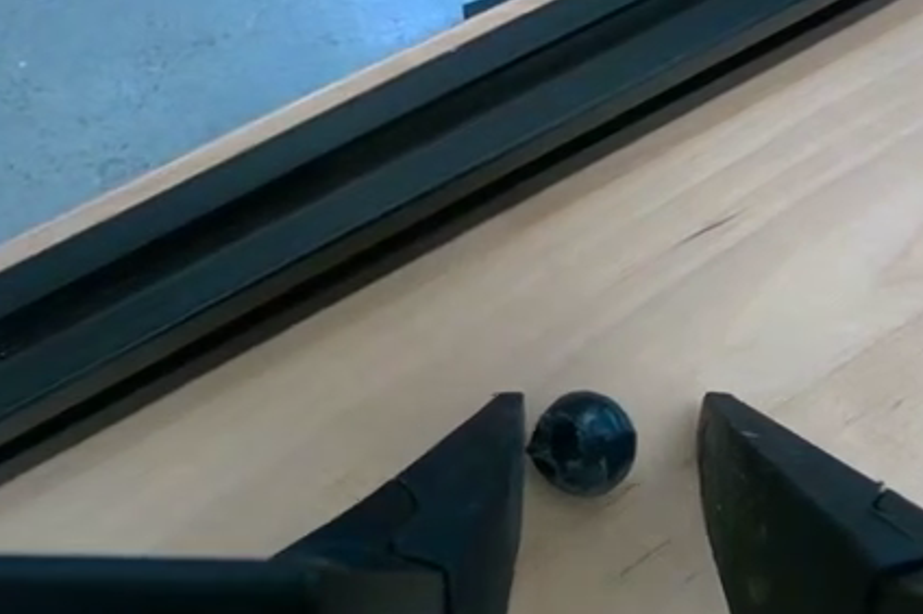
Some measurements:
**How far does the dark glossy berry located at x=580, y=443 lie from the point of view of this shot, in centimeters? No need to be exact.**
10 cm

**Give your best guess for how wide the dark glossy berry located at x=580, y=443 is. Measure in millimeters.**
15 mm

